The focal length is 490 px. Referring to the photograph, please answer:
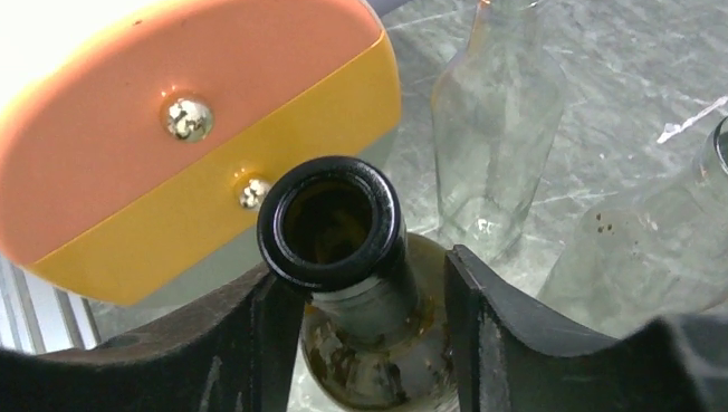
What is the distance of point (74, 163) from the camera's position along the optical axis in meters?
0.215

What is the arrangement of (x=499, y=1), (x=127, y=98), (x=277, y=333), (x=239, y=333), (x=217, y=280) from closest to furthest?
(x=239, y=333)
(x=277, y=333)
(x=499, y=1)
(x=127, y=98)
(x=217, y=280)

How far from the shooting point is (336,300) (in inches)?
3.96

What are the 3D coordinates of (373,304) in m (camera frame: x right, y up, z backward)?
(0.002, -0.022, -0.109)

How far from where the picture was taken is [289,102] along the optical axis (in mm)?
259

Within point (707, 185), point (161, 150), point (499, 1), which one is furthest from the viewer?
point (161, 150)

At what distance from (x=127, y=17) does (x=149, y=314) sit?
0.947ft

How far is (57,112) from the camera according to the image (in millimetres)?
195

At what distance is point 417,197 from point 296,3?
228 millimetres

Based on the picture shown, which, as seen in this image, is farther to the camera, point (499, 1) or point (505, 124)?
point (505, 124)

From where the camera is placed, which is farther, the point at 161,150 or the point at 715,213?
the point at 161,150

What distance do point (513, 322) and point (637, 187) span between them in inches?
14.41

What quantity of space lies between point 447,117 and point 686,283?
0.408 ft

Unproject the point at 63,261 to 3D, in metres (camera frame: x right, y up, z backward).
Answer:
(-0.151, -0.028, -0.252)

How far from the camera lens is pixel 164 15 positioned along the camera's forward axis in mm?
192

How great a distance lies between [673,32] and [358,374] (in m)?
0.475

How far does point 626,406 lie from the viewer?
33 millimetres

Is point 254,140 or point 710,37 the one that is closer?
point 254,140

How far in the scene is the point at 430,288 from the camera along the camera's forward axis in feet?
0.488

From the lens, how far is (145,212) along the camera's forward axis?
0.259 meters

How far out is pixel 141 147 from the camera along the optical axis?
22.7 centimetres

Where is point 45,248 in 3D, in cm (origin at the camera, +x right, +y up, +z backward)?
(-15.2, -2.0, -24.0)

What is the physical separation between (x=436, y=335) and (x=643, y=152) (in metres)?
0.342
